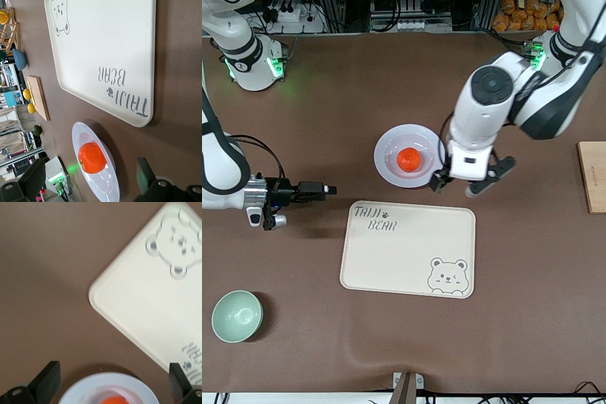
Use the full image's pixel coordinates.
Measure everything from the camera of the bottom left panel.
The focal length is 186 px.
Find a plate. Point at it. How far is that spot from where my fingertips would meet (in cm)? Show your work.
Where the fingertips would meet: at (115, 372), depth ≈ 16.4 cm
Plate: at (77, 398), depth ≈ 37.6 cm
Ahead = object depth − fingertip depth = 37.6 − 16.4 = 21.2 cm
Right of the fingertips ≈ -8.9 cm
Down from the fingertips ≈ 13.3 cm
Distance = √(ahead² + right² + down²) = √(21.2² + (-8.9)² + 13.3²) = 26.6 cm
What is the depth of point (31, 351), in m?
0.378
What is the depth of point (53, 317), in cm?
37.2
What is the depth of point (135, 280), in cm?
37.1
